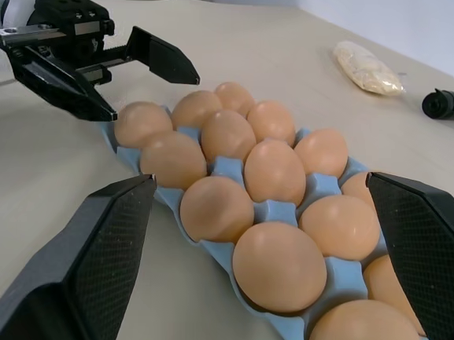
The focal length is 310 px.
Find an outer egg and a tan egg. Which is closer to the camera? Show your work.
Outer egg: at (340, 222), depth ≈ 17.6 cm
Tan egg: at (278, 265), depth ≈ 14.4 cm
Comparison: 14.4 < 17.6
Answer: tan egg
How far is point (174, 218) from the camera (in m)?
0.213
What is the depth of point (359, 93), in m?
0.456
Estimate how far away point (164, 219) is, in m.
0.211
